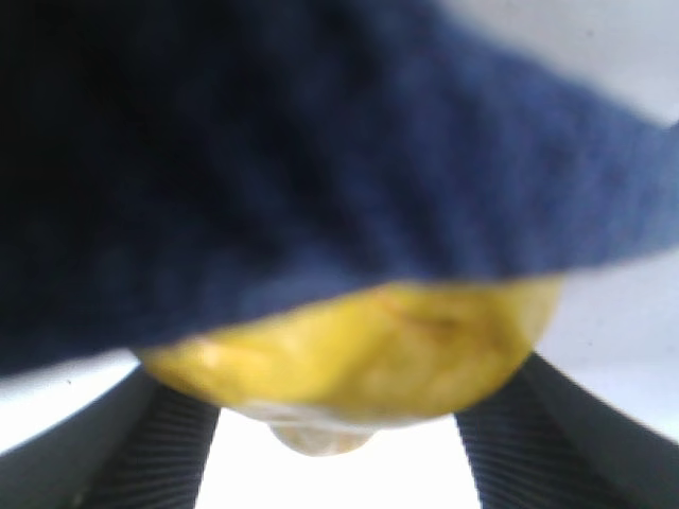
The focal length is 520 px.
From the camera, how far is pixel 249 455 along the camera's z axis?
14.8 centimetres

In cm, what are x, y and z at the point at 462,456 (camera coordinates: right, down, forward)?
(3.2, 6.0, 14.2)

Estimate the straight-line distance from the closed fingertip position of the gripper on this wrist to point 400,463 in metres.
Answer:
0.048

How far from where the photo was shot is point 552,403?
8.0cm

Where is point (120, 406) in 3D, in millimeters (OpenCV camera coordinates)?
(-33, 26, 79)

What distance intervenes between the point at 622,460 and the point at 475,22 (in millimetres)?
87

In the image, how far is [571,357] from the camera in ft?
0.434

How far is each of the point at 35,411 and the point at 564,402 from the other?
145 mm

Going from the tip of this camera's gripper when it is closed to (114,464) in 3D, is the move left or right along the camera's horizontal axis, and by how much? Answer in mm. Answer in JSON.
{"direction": "left", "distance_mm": 27}

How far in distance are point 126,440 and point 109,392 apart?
1.6 centimetres

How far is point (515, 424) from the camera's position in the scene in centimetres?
8.5

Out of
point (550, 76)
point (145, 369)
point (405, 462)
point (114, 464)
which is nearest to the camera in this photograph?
point (114, 464)

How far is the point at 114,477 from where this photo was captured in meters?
0.064

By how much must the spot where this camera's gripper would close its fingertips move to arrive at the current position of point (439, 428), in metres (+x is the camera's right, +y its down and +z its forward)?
(0.027, 0.026, 0.019)

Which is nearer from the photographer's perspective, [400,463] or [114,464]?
[114,464]

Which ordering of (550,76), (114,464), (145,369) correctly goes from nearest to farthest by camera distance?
(114,464) < (145,369) < (550,76)

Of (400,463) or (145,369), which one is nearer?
(145,369)

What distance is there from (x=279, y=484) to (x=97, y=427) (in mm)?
90

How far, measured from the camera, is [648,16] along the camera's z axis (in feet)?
0.370

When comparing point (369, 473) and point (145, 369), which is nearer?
point (145, 369)

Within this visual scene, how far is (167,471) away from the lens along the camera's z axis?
85 mm

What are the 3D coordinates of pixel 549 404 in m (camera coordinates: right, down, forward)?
(0.031, 0.026, 0.079)

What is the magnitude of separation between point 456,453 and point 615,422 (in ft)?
0.244

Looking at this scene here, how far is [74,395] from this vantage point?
148mm

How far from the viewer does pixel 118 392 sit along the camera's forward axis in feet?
0.274

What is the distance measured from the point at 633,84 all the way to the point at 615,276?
4.4 cm

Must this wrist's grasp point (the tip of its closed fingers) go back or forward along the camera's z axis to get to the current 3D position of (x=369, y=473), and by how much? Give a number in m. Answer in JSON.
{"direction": "forward", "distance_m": 0.025}
